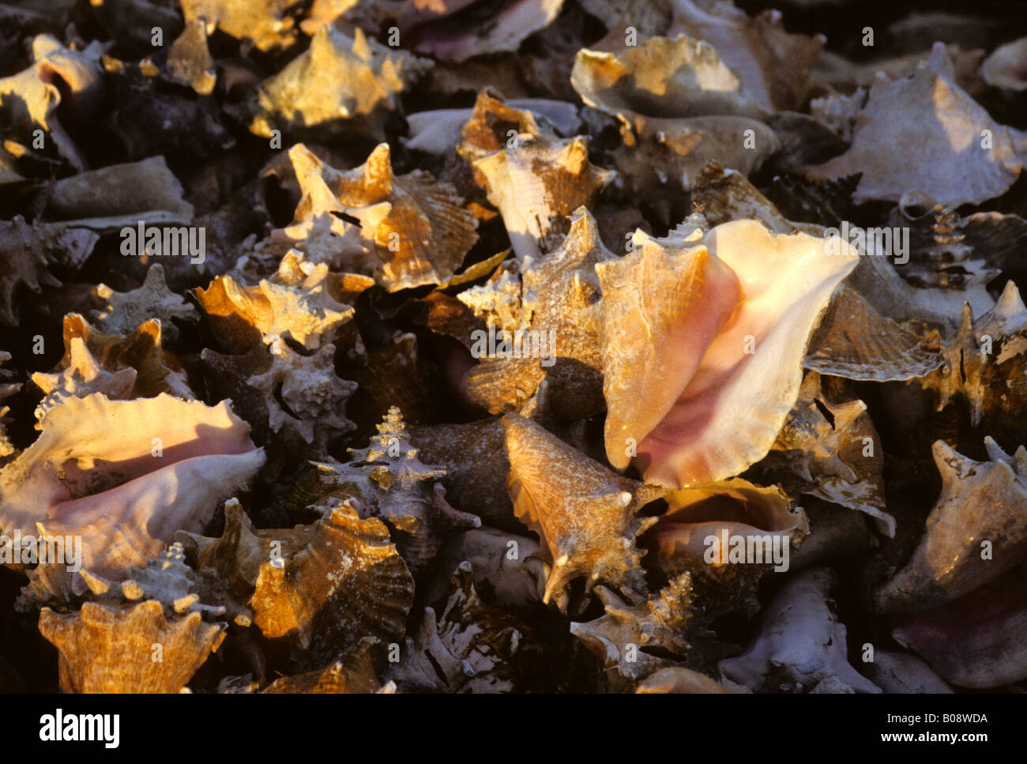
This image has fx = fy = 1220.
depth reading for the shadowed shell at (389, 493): 89.7cm
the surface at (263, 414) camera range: 95.7cm
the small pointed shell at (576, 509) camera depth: 85.3cm
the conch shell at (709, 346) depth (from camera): 92.7cm
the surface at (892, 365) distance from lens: 92.8cm
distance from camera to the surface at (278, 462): 95.4cm
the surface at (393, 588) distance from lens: 86.1cm
